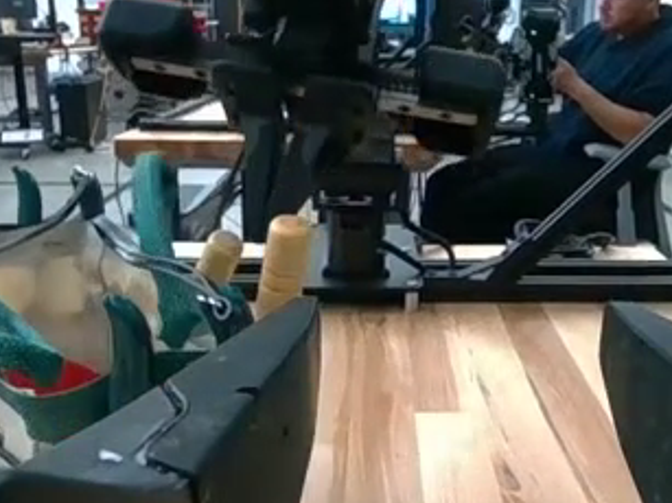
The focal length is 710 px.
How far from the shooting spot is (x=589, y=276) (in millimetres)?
693

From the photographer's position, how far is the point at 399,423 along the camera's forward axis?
47.7cm

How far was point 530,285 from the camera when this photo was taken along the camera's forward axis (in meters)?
0.674

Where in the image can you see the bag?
(62, 359)

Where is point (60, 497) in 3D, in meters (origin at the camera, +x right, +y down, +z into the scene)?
(-0.017, 0.015, 0.045)

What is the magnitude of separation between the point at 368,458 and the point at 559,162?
5.380 ft

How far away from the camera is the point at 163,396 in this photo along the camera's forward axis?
77mm

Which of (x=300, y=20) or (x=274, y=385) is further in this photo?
(x=300, y=20)

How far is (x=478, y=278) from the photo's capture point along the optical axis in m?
0.677

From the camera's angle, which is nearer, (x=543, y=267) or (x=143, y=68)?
(x=143, y=68)

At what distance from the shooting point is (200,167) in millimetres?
1704

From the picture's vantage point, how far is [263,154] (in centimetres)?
32.1

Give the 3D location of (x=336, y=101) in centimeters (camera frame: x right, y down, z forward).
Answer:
(0.1, -6.7, 31.5)

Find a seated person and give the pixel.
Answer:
[611, 73]

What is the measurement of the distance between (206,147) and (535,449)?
1346 mm

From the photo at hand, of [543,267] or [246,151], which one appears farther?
[543,267]

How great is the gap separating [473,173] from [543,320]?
1.460 metres

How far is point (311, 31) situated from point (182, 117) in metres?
1.663

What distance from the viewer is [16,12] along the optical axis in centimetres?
499.6
